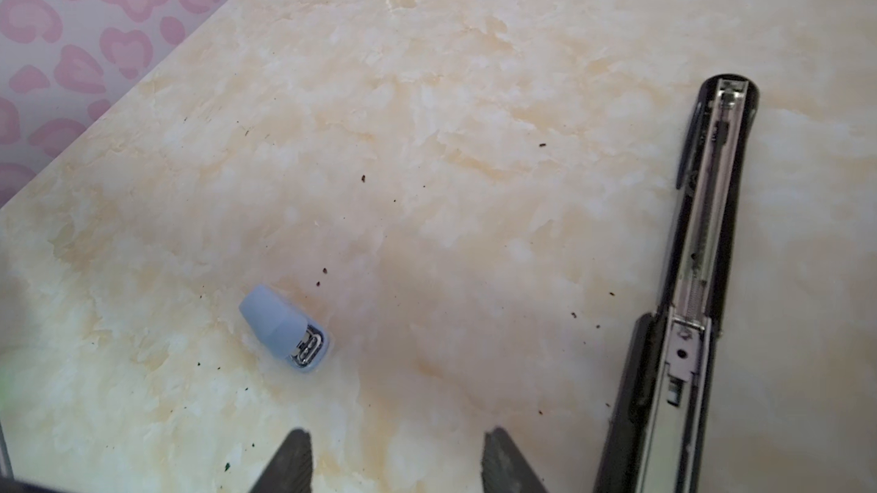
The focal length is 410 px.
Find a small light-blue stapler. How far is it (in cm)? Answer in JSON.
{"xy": [282, 337], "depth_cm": 22.7}
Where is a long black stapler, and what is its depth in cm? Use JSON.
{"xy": [705, 205], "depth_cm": 20.0}
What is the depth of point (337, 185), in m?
0.322
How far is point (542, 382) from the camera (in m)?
0.209
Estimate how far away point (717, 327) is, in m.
0.176
